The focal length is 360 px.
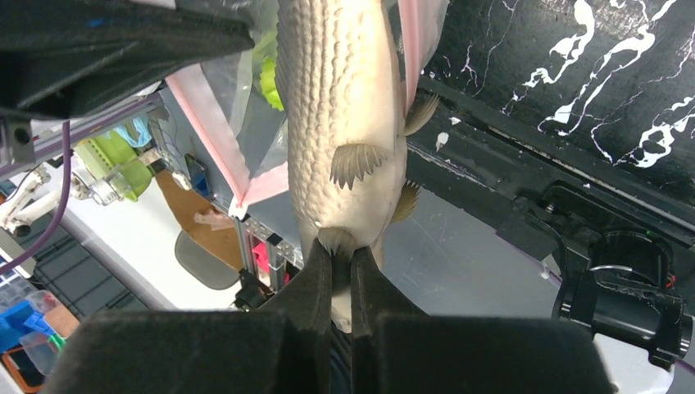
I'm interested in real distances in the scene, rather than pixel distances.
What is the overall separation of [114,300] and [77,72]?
256.5 cm

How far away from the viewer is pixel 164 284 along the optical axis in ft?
7.490

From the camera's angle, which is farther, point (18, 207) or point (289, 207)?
point (18, 207)

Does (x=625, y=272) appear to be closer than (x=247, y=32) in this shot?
No

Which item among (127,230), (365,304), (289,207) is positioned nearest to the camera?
(365,304)

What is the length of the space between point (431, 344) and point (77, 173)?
5.230 feet

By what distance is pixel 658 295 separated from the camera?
0.271m

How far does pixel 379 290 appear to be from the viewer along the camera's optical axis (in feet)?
0.296

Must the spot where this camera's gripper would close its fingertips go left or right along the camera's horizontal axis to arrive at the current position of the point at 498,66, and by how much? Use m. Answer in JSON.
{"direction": "right", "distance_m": 0.148}

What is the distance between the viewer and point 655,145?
1.002ft

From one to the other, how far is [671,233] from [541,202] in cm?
11.6

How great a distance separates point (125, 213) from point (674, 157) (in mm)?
2973

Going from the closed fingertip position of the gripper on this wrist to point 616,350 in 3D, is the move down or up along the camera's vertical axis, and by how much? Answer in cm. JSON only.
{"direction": "down", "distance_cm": 8.9}

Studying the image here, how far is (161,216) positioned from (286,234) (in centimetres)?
212.8

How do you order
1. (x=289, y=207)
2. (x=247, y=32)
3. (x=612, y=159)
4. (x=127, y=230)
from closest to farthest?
(x=247, y=32), (x=612, y=159), (x=289, y=207), (x=127, y=230)

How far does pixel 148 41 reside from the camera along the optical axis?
0.110m

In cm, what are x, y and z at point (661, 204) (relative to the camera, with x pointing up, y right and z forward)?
(-0.4, 29.5, 33.0)

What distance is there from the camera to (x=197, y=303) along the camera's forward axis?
222.8 centimetres

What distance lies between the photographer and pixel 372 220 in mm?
123

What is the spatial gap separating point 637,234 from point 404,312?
1.241ft

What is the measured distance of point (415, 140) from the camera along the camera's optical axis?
1.502ft

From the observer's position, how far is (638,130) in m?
0.306

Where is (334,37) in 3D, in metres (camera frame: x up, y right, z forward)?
(0.047, -0.004, 0.102)

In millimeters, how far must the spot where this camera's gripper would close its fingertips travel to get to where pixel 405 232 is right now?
439

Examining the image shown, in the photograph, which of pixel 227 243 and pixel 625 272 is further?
pixel 227 243

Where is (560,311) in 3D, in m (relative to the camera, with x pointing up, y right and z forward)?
(-0.096, 0.184, 0.305)

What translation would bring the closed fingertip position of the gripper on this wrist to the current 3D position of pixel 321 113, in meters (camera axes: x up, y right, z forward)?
(0.047, -0.007, -0.036)
